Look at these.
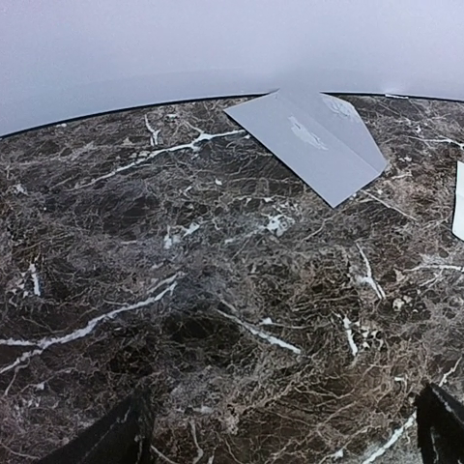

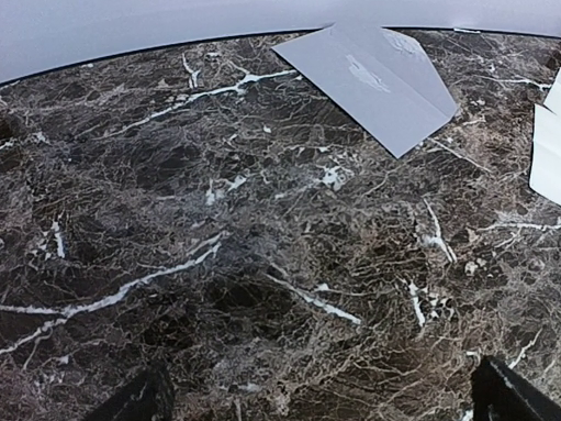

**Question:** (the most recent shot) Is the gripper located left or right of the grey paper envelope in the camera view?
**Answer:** left

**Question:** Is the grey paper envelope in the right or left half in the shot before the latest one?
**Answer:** right

